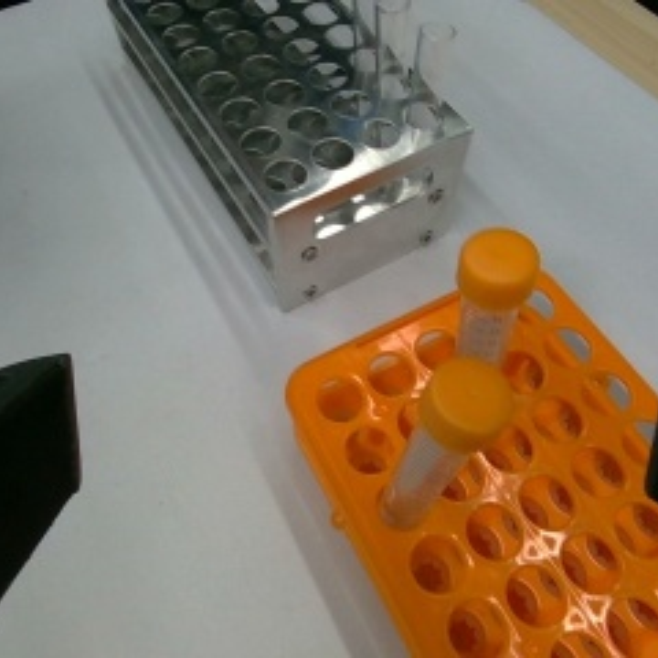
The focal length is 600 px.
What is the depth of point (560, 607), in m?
0.19
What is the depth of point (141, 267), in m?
0.33
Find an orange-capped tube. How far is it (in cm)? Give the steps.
Pixel: (497, 272)
Opposite edges: (458, 286), (525, 301)
Size in pixels = sqrt((525 - 458)**2 + (301 - 286)**2) = 69 px
Physical size ~ 1.8 cm
Distance = focal length * physical size / size in pixels = 600 * 1.8 / 69 = 15.7 cm
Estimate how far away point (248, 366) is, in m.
0.29
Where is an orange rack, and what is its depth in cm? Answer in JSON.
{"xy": [549, 568], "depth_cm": 19.4}
